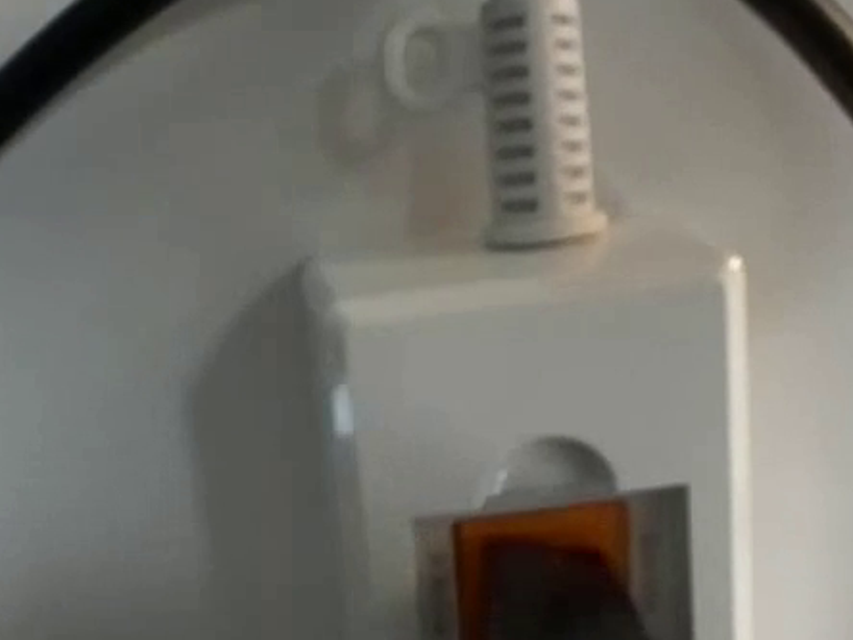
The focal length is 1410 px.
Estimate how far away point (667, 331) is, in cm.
16.0
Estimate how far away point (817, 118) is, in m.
0.19
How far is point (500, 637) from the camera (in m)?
0.15
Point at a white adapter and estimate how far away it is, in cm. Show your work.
Position in the image: (527, 368)
Endpoints: (333, 483), (744, 445)
Span in the image = sqrt((744 - 333)^2 + (483 - 445)^2) = 413 px
True span: about 4.8 cm
Distance from the camera = focal length * true span / span in the image = 1410 * 4.8 / 413 = 16.4 cm
